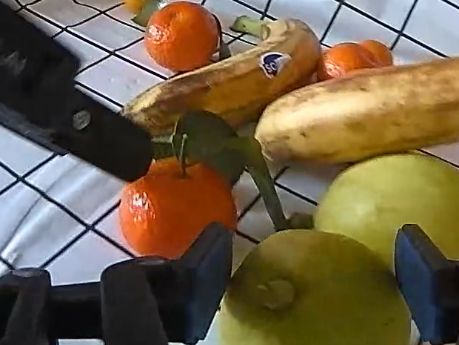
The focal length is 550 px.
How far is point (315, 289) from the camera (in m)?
0.13
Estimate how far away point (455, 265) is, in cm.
9.9
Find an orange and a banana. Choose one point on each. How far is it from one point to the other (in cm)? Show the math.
Orange: at (166, 206), depth ≈ 19.6 cm
Banana: at (372, 112), depth ≈ 19.8 cm
Gap across the image ≈ 8.3 cm
Depth gap = 19.8 - 19.6 = 0.2 cm
Straight-line distance = sqrt(gap across the image^2 + depth gap^2) = sqrt(8.3^2 + 0.2^2) = 8.3 cm
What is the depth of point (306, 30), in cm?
34.2
